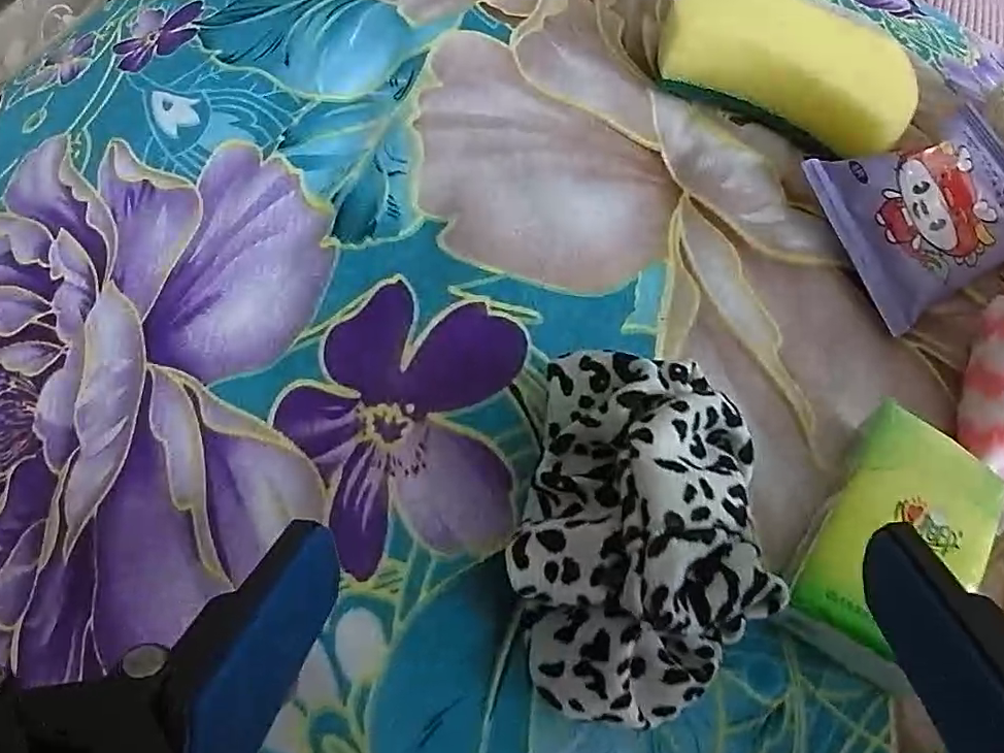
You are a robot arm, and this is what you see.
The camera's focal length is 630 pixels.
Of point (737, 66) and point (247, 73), point (737, 66) is higher.
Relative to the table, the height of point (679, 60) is 1.9cm.
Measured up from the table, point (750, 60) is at 2.5cm.
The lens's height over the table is 14.3cm.
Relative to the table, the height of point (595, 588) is 2.7cm.
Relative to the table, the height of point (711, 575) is 3.6cm.
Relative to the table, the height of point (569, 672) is 1.6cm.
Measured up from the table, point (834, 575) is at 1.6cm.
